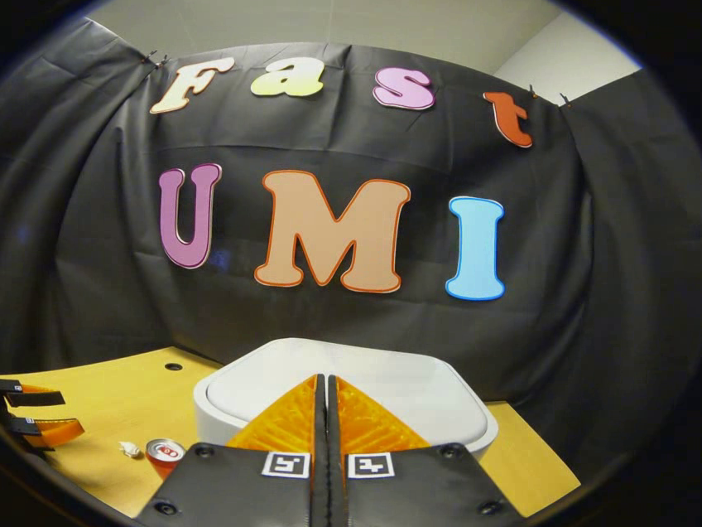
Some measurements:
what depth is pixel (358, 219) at I'd say 59.2 centimetres.
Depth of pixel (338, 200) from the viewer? Estimated at 58.4 centimetres.
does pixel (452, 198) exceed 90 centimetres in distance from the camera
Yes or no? No
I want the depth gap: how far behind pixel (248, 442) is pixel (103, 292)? Roughly 48.2 centimetres farther from the camera.
